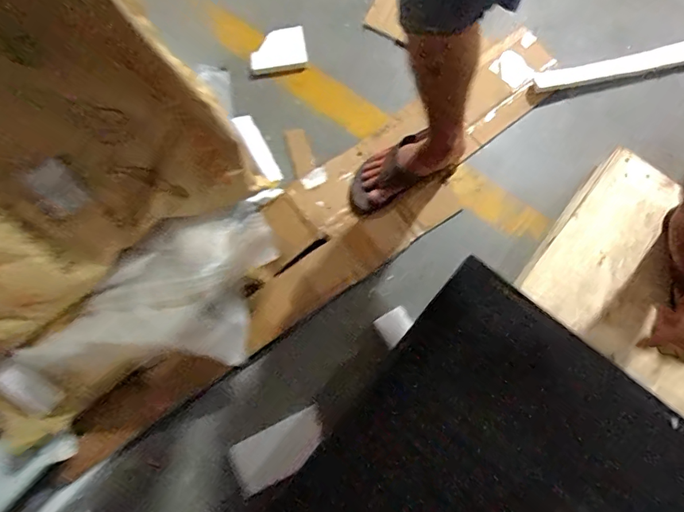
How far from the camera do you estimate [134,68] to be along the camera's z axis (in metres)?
0.705

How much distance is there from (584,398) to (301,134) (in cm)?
79.8

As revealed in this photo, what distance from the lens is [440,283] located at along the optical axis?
2.935 ft

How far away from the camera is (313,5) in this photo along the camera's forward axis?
1.120 m

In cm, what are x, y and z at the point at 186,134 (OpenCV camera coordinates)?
(-26.5, -20.7, 79.7)

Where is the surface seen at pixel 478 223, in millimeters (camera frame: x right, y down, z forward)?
(294, -68, 934)

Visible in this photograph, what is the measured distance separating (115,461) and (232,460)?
0.702ft

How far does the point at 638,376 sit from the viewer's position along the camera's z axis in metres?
0.729

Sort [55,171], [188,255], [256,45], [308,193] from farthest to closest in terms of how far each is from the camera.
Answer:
[256,45], [308,193], [188,255], [55,171]

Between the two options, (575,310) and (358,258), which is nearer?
(575,310)

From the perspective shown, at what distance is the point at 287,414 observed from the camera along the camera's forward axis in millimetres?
835

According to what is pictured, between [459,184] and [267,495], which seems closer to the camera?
[267,495]

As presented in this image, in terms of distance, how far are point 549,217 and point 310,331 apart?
55.4 centimetres

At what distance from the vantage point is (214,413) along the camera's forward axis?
0.836 meters

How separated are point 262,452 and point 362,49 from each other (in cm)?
92.6

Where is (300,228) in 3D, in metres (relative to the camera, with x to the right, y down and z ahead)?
(-0.083, -0.053, 0.916)

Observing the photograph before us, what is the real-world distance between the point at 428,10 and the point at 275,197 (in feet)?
1.565

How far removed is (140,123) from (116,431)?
54.7 cm

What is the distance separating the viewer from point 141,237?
2.738ft

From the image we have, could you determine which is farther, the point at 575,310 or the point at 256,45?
the point at 256,45

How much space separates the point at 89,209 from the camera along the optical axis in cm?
79.2

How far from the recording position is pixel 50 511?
0.797m

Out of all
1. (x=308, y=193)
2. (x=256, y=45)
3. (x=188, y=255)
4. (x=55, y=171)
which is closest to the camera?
(x=55, y=171)
